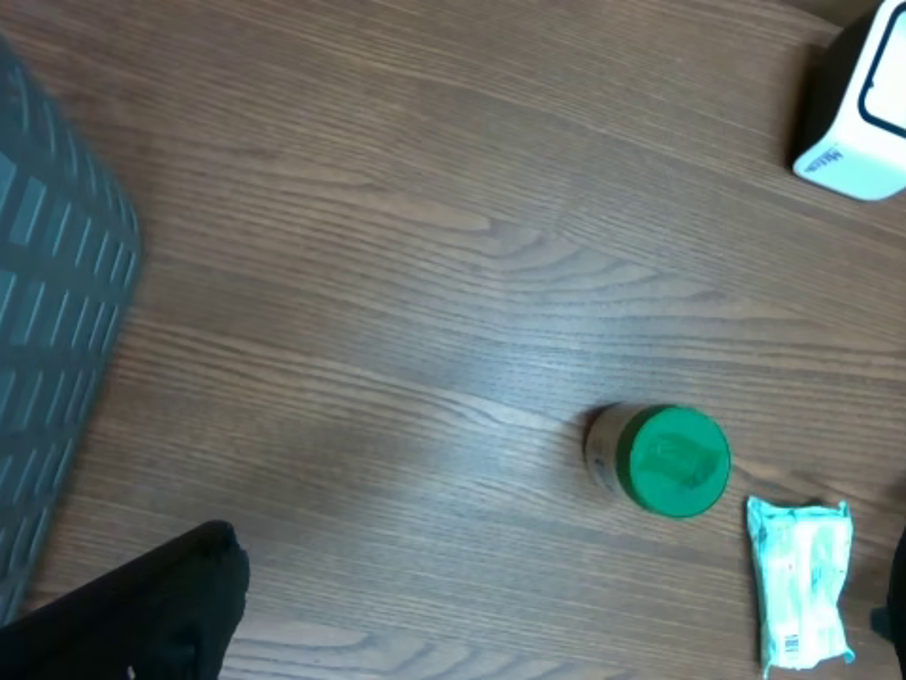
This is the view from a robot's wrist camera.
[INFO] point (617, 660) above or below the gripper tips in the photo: below
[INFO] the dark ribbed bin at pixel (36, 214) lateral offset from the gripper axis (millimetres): left 201
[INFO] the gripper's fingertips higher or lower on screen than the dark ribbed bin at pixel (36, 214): lower
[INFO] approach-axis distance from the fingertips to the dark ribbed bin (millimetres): 167
